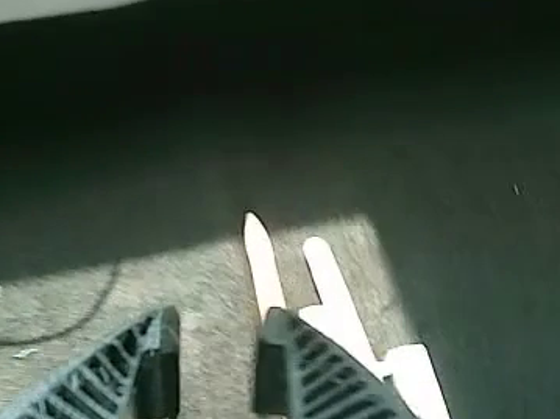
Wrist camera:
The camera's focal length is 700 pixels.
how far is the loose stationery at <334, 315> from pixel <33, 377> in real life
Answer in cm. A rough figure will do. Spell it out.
fourteen centimetres
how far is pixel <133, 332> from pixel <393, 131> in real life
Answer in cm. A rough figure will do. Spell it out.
twenty-nine centimetres
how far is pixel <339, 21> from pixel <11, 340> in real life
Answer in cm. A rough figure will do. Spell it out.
twenty-seven centimetres
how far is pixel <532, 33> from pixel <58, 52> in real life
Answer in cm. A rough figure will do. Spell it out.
twenty-nine centimetres
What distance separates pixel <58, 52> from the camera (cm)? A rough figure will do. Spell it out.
forty-two centimetres
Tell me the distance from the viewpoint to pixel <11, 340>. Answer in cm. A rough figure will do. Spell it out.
thirty-three centimetres
